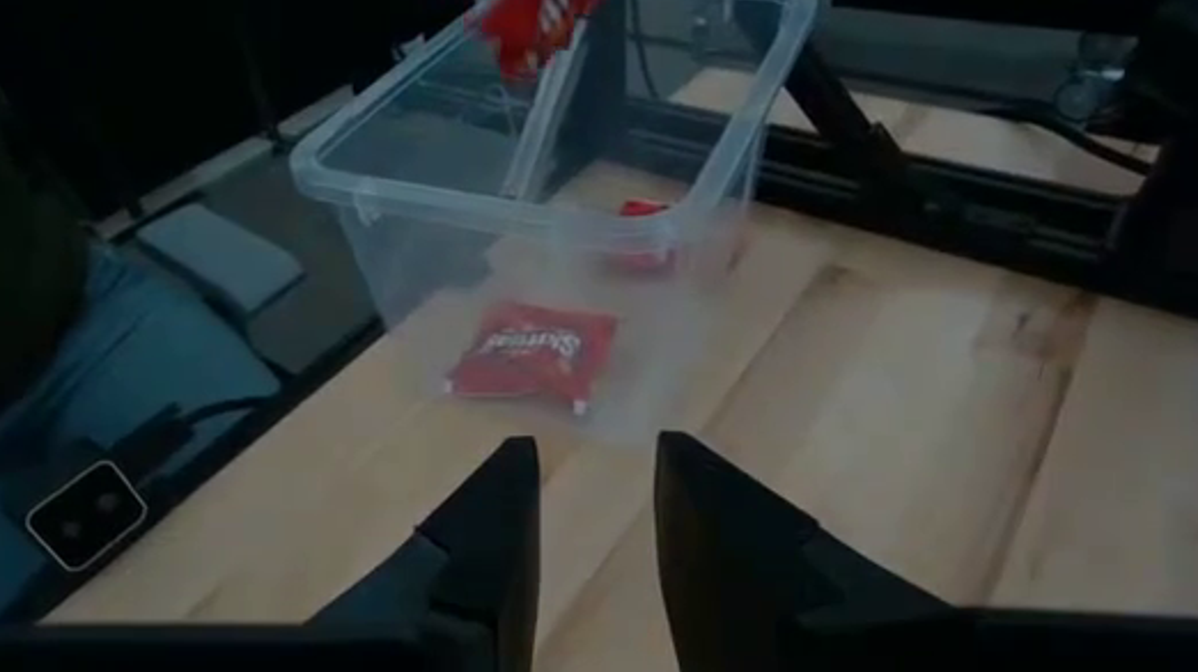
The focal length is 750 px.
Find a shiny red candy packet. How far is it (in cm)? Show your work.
Pixel: (538, 349)
Opposite edges: (470, 345), (604, 366)
Size in pixels = sqrt((604 - 470)^2 + (366 - 345)^2) = 136 px
Physical size: about 6.8 cm
Depth = focal length * physical size / size in pixels = 750 * 6.8 / 136 = 37.5 cm
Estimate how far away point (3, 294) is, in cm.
65.6
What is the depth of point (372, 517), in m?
0.366
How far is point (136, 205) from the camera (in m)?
2.369
